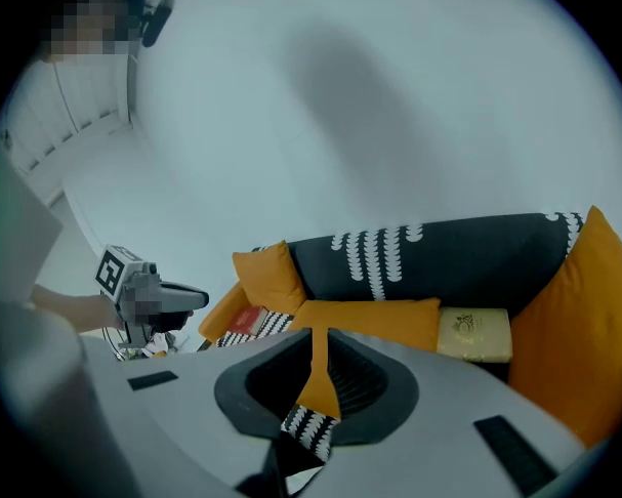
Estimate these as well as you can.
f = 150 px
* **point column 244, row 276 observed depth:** 876 mm
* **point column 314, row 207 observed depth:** 560 mm
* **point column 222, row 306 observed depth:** 910 mm
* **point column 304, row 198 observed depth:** 557 mm
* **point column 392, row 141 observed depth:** 302 mm
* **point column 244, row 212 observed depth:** 804 mm
